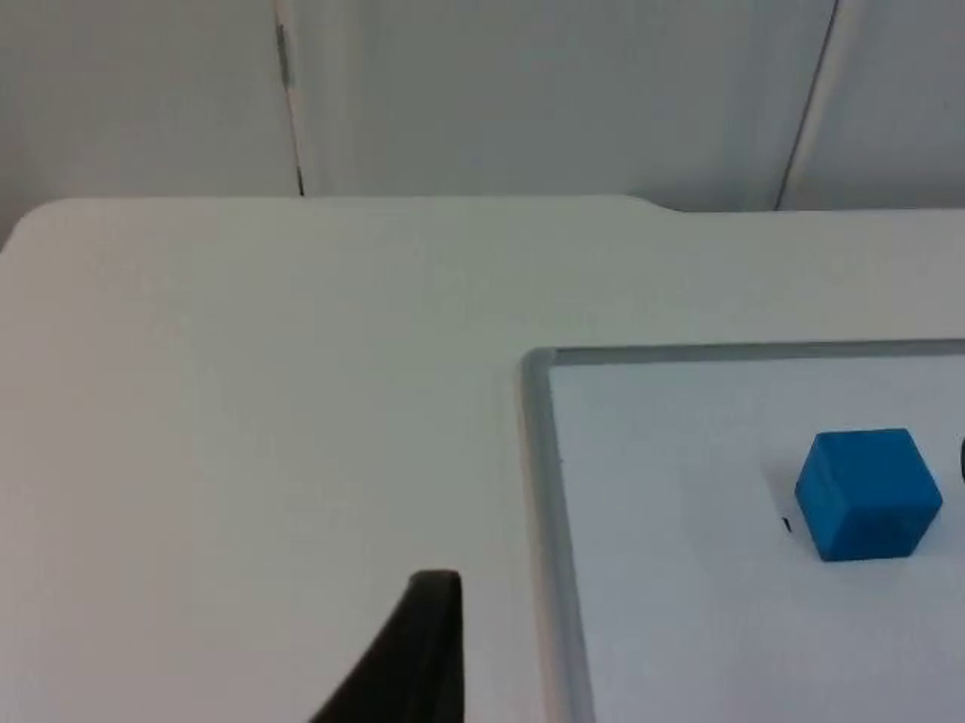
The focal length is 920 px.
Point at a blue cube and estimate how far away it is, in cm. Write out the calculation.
Pixel: (867, 491)
Endpoints: (864, 429), (872, 558)
Size in the image = √((872 − 864)² + (558 − 429)²) = 129 px
True size ≈ 6.8 cm
Depth = focal length × true size / size in the image = 920 × 6.8 / 129 = 48.5 cm
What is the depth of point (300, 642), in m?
0.45
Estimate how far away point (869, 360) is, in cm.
61.6
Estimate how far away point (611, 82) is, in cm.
70.5
